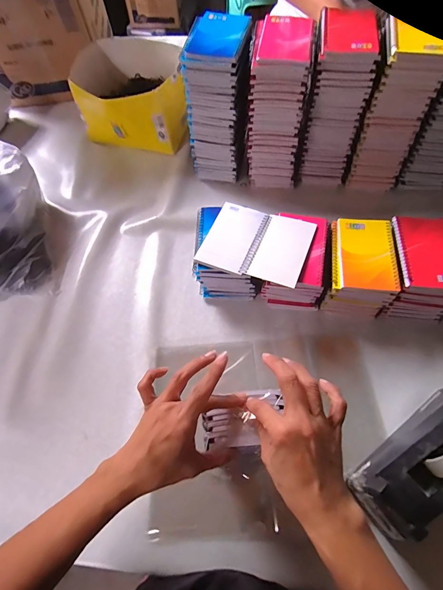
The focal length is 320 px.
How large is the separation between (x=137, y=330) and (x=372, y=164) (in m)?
0.538

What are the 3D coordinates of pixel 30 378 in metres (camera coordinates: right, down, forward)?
(-0.306, 0.133, 0.508)

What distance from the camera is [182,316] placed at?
1.809 ft

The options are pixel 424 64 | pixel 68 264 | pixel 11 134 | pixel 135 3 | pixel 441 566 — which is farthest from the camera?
pixel 135 3

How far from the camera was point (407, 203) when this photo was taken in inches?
26.41

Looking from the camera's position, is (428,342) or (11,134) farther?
(11,134)

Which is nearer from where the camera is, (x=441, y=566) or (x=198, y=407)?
(x=198, y=407)

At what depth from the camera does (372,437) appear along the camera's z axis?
1.449 ft

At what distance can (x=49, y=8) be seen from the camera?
0.653 meters

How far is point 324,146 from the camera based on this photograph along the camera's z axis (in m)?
0.602

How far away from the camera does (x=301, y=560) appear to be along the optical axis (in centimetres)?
36.8

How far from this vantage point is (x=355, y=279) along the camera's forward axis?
1.552 feet

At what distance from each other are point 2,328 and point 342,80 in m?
0.697

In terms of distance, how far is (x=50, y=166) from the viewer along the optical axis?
2.357ft

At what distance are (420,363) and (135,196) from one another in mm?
616

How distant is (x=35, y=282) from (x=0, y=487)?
31.8 centimetres

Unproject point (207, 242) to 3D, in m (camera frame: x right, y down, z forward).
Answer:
(-0.022, -0.085, 0.513)

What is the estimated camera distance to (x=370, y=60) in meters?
0.472

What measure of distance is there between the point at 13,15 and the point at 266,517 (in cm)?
101.6

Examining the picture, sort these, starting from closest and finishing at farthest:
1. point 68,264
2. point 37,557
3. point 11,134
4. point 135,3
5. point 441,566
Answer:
point 37,557 < point 441,566 < point 68,264 < point 11,134 < point 135,3

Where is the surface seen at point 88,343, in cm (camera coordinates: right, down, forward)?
(-22.4, 8.1, 53.5)

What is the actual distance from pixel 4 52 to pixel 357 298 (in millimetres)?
904

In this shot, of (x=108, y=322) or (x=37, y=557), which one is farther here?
(x=108, y=322)
